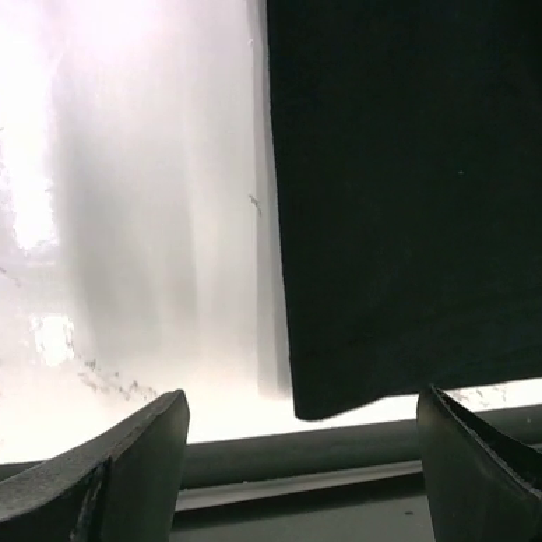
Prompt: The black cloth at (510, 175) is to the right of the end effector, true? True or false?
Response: true

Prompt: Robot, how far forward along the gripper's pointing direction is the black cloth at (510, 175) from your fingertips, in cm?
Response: The black cloth at (510, 175) is 6.8 cm ahead.

